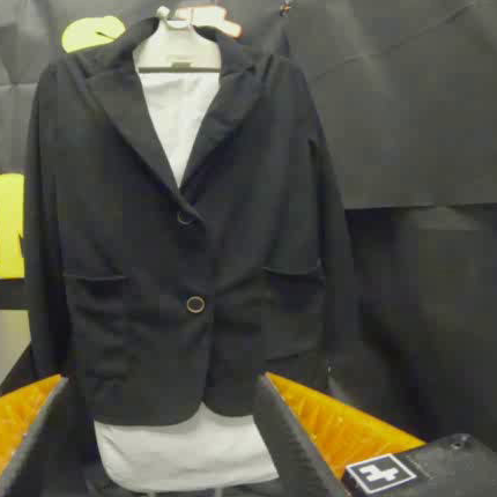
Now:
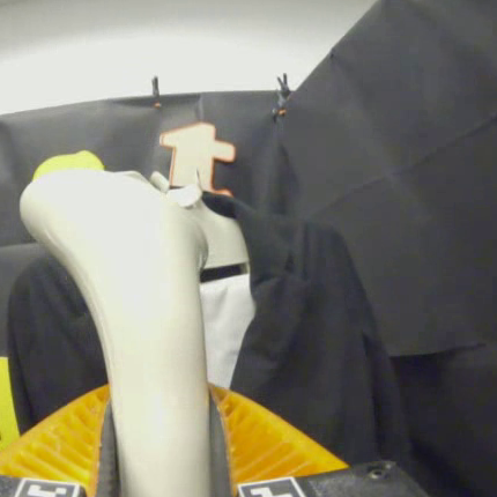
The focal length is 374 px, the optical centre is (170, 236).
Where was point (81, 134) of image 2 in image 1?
[109, 6]
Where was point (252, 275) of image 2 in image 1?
[221, 72]
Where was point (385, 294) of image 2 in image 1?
[351, 155]
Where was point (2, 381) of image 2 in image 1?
[14, 195]
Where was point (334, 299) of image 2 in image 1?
[283, 102]
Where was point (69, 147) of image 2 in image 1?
[98, 13]
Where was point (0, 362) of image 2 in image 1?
[14, 177]
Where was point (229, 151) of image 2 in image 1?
[235, 29]
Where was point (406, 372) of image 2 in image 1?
[362, 223]
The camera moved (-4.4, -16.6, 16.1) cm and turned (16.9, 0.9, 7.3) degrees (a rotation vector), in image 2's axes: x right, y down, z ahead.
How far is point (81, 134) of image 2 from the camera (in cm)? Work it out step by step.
In image 1: (109, 6)
Lens distortion: too large to triangulate
Depth: about 90.7 cm
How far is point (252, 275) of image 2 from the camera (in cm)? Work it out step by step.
In image 1: (221, 72)
Lens distortion: too large to triangulate
Depth: about 37.6 cm
